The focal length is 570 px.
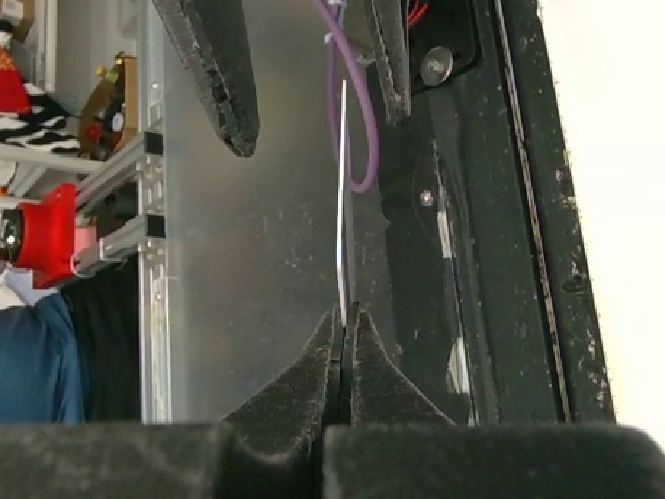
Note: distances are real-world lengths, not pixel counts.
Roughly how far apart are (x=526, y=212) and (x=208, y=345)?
423mm

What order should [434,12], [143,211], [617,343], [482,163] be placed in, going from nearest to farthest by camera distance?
[617,343]
[482,163]
[434,12]
[143,211]

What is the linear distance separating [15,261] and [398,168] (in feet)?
2.478

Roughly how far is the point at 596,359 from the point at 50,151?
6.498 ft

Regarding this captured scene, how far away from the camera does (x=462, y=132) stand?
41.2 centimetres

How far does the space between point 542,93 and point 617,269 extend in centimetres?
12.8

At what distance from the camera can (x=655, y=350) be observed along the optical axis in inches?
11.83

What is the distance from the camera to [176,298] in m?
0.733

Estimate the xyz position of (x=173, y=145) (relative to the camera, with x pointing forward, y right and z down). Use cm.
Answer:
(76.7, -20.9, -13.7)

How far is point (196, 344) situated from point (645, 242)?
51.9 centimetres

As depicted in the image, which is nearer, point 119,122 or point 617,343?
point 617,343

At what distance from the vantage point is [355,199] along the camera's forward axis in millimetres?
491

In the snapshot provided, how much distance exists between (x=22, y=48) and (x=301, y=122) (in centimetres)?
191.0

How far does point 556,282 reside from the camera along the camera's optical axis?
355 mm

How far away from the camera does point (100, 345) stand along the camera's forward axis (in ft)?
3.243

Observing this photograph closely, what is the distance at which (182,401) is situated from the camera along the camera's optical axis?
702 mm

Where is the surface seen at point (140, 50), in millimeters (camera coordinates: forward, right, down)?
(880, -291, -303)

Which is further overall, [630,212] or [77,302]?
[77,302]

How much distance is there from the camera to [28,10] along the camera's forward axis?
208.1 centimetres

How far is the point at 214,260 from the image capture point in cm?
66.8

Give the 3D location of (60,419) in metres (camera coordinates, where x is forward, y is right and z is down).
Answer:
(0.938, -0.434, 0.273)

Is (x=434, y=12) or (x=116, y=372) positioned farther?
(x=116, y=372)

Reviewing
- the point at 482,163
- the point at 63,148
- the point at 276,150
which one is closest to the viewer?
the point at 482,163
